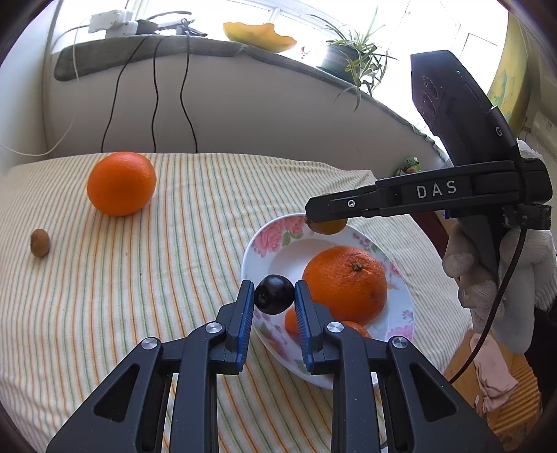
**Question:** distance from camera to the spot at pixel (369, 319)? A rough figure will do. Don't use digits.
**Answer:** fourteen centimetres

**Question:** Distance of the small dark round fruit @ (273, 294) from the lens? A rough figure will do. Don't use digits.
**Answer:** ten centimetres

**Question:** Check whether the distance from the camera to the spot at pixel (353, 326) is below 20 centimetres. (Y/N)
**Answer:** Y

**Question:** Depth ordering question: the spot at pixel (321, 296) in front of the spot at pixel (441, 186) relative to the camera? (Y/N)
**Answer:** N

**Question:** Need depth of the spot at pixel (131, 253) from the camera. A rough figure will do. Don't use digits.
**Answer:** sixteen centimetres

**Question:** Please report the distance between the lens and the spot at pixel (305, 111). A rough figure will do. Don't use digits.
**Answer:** forty-seven centimetres

